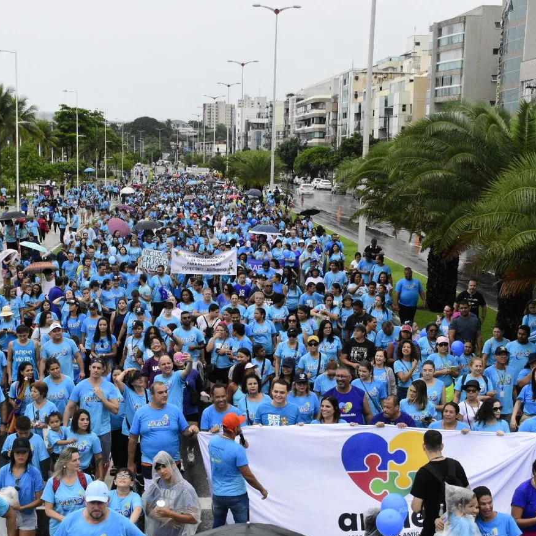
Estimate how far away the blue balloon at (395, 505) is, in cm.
648.8
